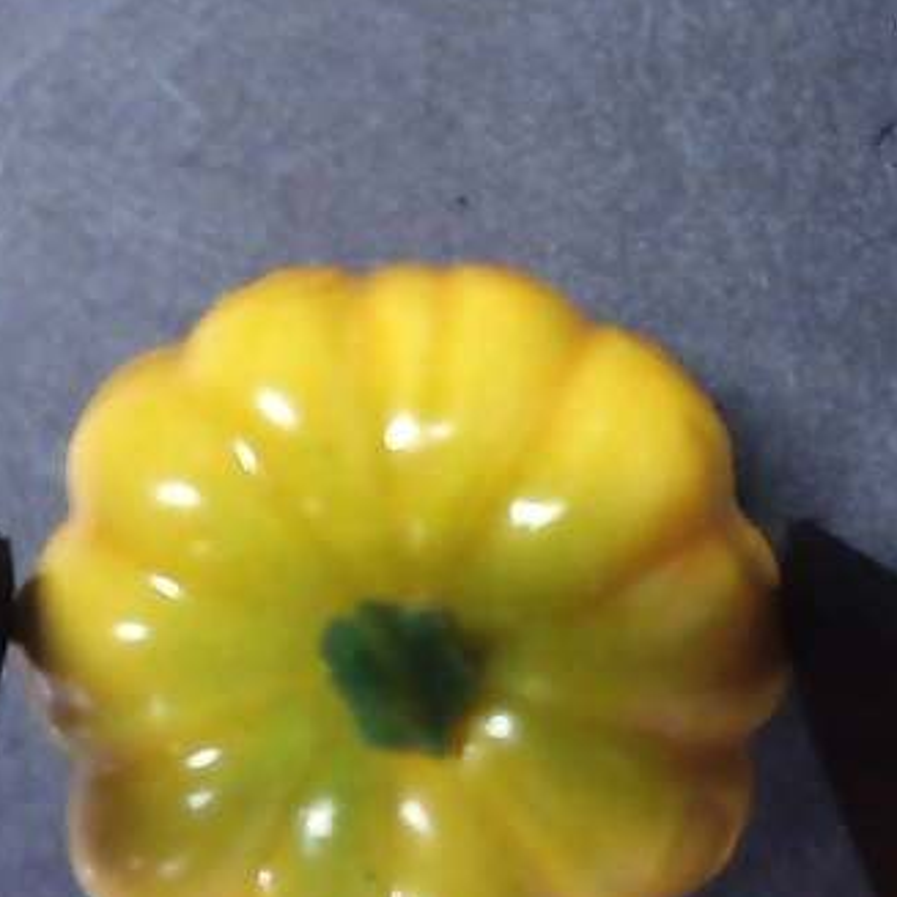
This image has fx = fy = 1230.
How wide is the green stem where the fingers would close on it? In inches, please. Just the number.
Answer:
0.5
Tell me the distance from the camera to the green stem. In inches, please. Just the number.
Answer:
3.9
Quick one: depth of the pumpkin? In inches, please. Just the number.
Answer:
4.1
